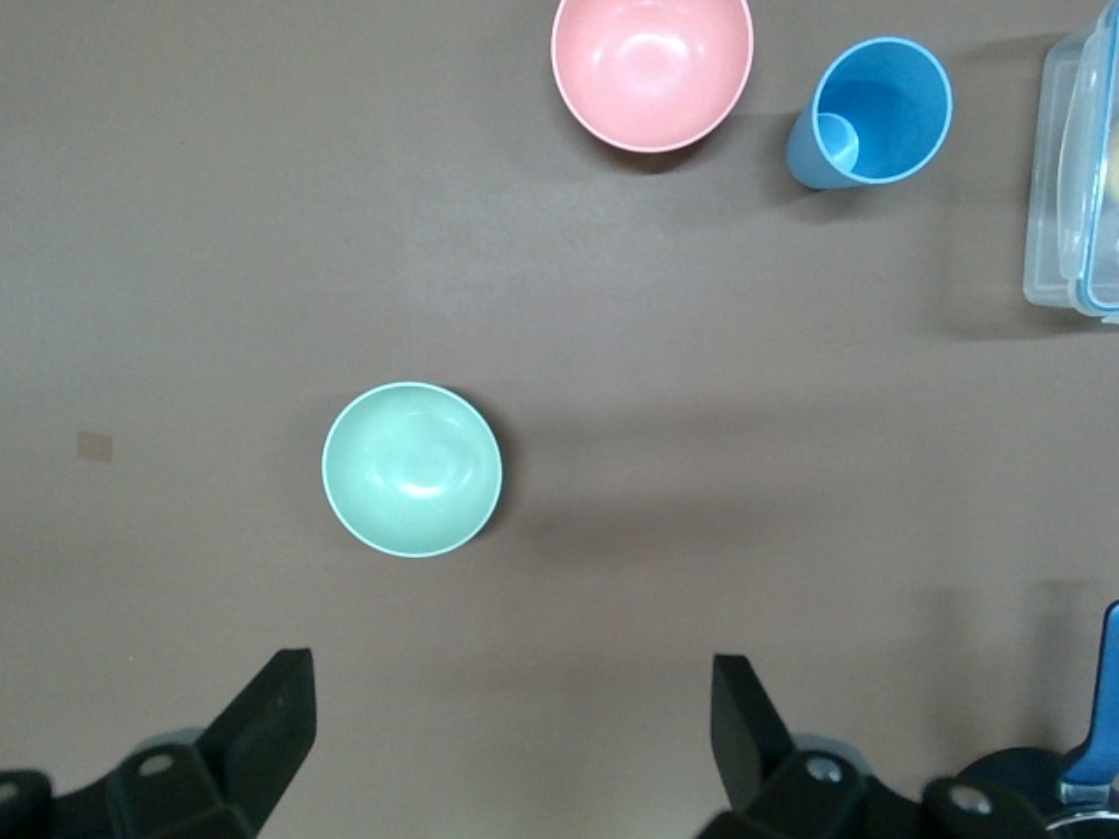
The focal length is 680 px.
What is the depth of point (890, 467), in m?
0.541
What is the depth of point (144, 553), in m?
0.578
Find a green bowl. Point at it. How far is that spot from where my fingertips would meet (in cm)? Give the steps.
Where the fingertips would meet: pixel (519, 668), depth ≈ 16.4 cm
Green bowl: pixel (410, 453), depth ≈ 54.8 cm
Ahead = object depth - fingertip depth = 54.8 - 16.4 = 38.4 cm
Right of the fingertips ≈ -11.4 cm
Down from the fingertips ≈ -3.4 cm
Distance = √(ahead² + right² + down²) = √(38.4² + (-11.4)² + (-3.4)²) = 40.2 cm
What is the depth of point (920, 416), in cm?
53.3
